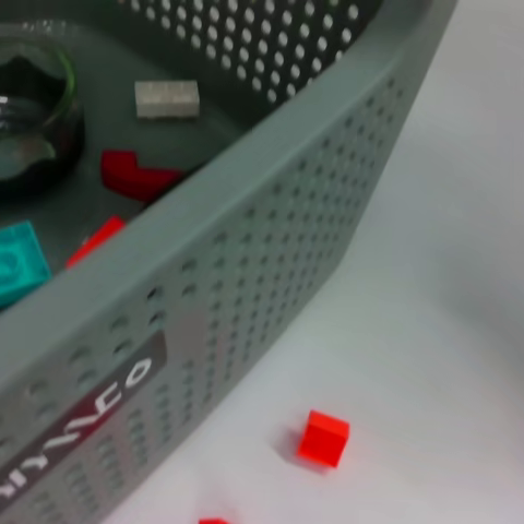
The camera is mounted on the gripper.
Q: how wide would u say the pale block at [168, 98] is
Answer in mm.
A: about 19 millimeters
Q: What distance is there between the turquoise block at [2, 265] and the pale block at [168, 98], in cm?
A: about 12.3 centimeters
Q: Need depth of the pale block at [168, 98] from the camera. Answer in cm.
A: about 33.6 centimeters
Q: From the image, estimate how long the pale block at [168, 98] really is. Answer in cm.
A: about 3.2 centimeters
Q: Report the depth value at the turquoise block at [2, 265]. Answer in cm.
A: about 27.5 centimeters
